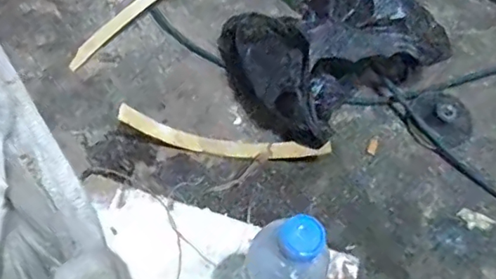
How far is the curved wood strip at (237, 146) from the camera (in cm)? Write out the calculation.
Endpoints: (117, 113), (329, 153)
Actual size ≈ 26.7 cm
Apparent size = √((329 − 117)² + (153 − 113)²) = 216 px
Focal length ≈ 520 px
Distance from the camera = focal length × actual size / apparent size = 520 × 26.7 / 216 = 64.3 cm
